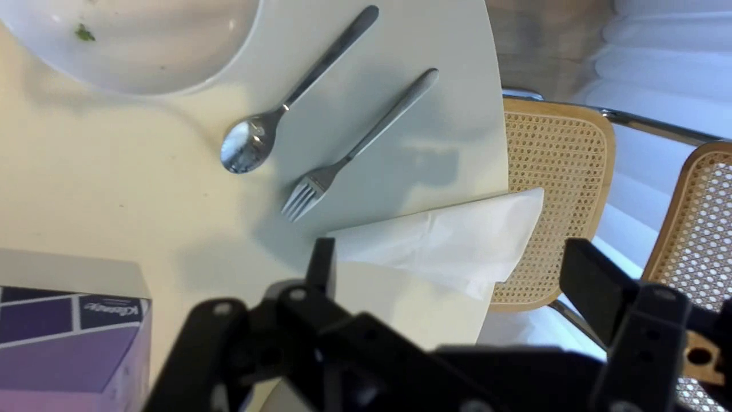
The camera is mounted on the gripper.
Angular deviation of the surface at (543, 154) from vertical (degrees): 86°
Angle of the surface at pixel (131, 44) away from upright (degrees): 74°
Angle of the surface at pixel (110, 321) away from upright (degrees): 1°
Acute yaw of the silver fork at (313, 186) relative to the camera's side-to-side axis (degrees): 44°
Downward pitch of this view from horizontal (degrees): 65°
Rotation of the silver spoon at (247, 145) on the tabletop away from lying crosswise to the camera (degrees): 38°
